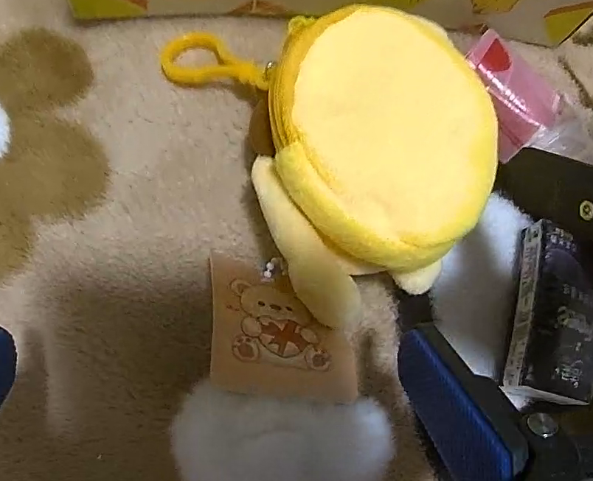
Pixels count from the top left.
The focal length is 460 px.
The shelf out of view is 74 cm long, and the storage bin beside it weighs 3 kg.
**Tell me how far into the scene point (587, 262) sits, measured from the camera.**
15.5 cm from the camera.

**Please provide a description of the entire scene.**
A round yellow plush pouch with a yellow clip lies on a soft beige surface with a brown pattern. Below it are a tan tag printed with a teddy bear and a fluffy white item. On the right are a dark box, a pink packet and part of a black and blue gripper.

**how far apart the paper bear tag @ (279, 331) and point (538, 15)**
About 18.2 cm, straight-line.

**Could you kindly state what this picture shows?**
The picture shows a yellow plush pouch, a tag with a bear illustration and several other small items on a soft beige surface, with part of a gripper in view.

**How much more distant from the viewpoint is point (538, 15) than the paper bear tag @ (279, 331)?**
Around 5.0 cm deeper.

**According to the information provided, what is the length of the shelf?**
74 cm

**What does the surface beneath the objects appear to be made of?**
It appears to be made of soft, fleecy fabric.

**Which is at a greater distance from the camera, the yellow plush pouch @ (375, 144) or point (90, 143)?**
Point (90, 143) lies farther out.

